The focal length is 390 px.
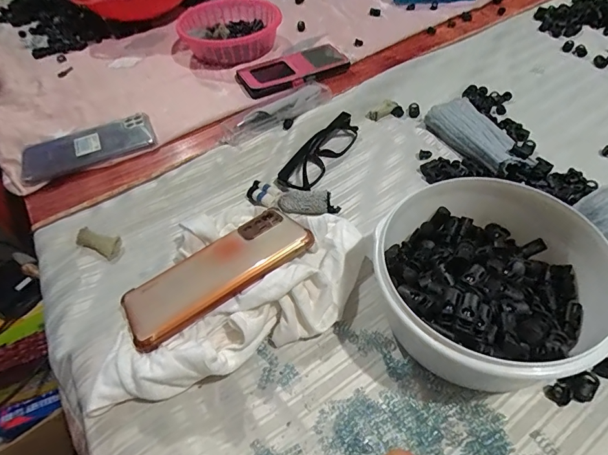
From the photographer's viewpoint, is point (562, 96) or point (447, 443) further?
point (562, 96)

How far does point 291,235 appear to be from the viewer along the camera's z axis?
338mm

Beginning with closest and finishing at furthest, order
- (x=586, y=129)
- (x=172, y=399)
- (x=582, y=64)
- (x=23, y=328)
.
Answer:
(x=172, y=399)
(x=586, y=129)
(x=582, y=64)
(x=23, y=328)

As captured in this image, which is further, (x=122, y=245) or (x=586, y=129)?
(x=586, y=129)

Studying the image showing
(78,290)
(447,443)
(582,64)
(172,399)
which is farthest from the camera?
(582,64)

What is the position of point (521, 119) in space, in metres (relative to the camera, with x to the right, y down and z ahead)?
(0.272, -0.134, 0.482)

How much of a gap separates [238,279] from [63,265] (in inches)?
8.23

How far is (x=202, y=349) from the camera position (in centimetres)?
27.9

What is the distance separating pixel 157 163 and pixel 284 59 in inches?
11.00

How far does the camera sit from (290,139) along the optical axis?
47.6cm

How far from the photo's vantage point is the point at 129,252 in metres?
0.403

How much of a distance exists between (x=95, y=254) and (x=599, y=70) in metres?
0.697

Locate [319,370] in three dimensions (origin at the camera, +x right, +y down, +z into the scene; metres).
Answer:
(0.013, 0.113, 0.305)

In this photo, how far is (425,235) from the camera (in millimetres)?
332

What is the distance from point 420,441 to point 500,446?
53 millimetres

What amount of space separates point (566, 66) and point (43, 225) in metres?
0.734

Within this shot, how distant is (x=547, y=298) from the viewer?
0.953ft

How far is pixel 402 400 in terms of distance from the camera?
28.4cm

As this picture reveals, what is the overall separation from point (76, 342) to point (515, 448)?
1.147 feet

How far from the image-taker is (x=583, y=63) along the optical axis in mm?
562

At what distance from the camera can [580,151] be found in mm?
443

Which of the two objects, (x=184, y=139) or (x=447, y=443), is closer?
(x=447, y=443)

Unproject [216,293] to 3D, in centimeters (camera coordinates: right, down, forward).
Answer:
(-7.0, 5.3, 30.7)
